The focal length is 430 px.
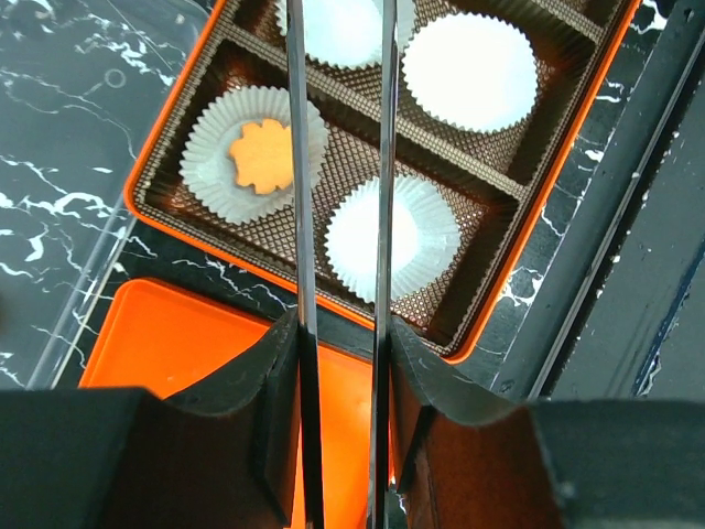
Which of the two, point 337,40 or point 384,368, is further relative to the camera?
point 337,40

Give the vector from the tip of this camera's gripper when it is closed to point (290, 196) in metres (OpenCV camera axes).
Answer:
(-0.035, -0.061, 0.102)

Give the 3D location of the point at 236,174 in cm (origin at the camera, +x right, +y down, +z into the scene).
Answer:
(-6.9, -5.5, 25.3)

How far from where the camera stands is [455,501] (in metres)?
0.055

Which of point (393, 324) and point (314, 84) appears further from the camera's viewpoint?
point (314, 84)

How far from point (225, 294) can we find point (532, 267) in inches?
8.25

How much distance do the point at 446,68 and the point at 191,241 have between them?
6.89 inches

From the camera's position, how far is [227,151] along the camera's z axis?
0.252 m

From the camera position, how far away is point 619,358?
12.25 inches

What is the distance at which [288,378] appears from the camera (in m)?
0.094

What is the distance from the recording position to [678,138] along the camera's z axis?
0.308m

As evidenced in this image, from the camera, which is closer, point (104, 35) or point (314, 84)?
point (314, 84)

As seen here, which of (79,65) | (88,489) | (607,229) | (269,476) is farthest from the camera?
(607,229)

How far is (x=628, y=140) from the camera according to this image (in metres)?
0.317

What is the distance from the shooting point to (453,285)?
10.91 inches

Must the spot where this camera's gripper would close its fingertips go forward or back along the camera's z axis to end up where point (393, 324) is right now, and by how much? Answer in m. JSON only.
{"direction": "back", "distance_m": 0.021}

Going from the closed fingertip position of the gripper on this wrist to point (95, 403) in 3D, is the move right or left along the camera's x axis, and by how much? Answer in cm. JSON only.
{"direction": "left", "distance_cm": 1.9}

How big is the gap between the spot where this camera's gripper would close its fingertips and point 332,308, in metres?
0.082

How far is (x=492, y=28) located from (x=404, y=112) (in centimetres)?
6.9

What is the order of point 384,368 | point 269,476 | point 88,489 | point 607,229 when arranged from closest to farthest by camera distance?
point 88,489 → point 269,476 → point 384,368 → point 607,229

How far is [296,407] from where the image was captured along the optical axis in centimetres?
10.9

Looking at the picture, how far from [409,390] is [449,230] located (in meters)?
0.191

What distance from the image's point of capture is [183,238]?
0.210m

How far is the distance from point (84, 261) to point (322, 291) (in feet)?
0.492

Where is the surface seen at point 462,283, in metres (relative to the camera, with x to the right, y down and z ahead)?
(0.067, 0.010, 0.268)

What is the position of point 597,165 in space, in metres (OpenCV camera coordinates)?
(0.173, -0.073, 0.303)

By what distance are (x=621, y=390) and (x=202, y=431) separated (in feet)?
1.148
